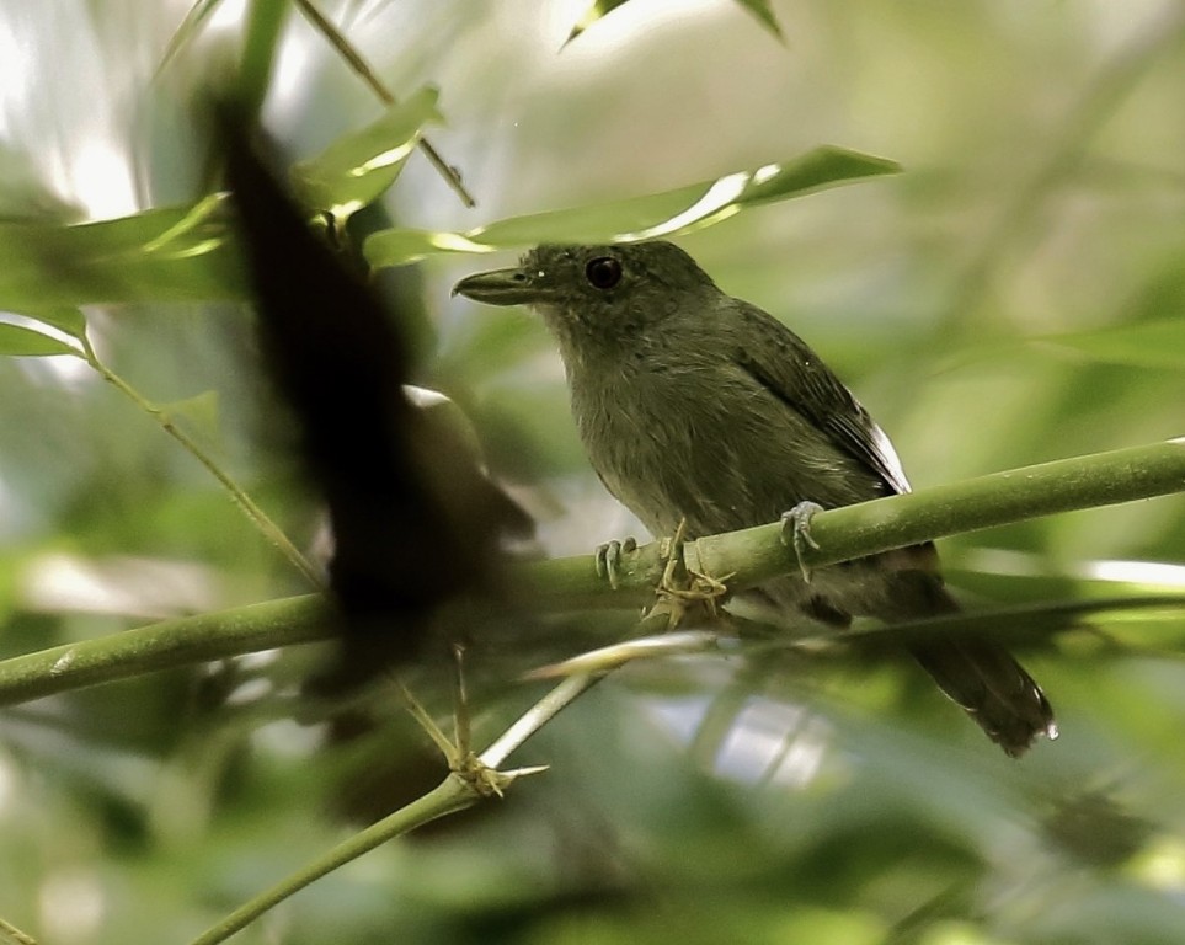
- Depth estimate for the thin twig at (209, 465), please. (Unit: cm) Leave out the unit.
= 40.3
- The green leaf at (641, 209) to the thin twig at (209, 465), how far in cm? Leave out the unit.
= 9.7
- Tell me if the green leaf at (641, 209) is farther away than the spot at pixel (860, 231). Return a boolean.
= false
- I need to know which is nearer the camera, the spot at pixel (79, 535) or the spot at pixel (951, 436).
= spot at pixel (79, 535)
